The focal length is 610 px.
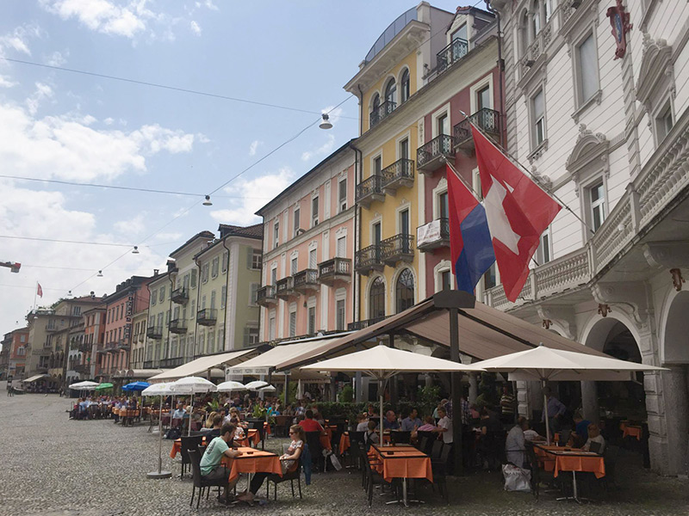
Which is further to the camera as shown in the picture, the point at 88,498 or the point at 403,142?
the point at 403,142

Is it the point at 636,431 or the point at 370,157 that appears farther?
the point at 370,157

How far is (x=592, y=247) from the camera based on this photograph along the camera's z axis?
13.3 meters

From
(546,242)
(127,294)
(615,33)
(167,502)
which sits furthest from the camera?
(127,294)

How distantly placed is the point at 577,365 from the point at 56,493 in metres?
9.01

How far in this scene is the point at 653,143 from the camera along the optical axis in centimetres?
1235

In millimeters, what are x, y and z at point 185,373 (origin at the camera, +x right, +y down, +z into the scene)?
(-5706, 4160, 21859)

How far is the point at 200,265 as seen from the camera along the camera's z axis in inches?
2105

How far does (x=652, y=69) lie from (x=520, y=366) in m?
6.64

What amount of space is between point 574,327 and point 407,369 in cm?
832

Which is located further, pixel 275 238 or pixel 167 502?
pixel 275 238

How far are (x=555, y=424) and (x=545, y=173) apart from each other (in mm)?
7451

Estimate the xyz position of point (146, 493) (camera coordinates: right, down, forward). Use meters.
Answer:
(-3.45, 4.11, 10.62)

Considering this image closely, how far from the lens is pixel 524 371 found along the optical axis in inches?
491

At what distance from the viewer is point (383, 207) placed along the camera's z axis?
29.2 meters

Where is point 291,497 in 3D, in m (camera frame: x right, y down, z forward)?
(-0.88, 4.00, 10.15)

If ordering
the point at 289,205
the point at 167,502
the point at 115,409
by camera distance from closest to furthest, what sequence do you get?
the point at 167,502, the point at 115,409, the point at 289,205

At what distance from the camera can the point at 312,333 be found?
3444cm

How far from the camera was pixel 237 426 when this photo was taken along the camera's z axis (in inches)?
564

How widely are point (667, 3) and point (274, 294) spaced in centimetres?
3012

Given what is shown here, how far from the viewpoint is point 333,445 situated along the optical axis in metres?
14.5

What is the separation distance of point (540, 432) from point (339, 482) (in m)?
6.32

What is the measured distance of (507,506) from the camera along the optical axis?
9.12 meters
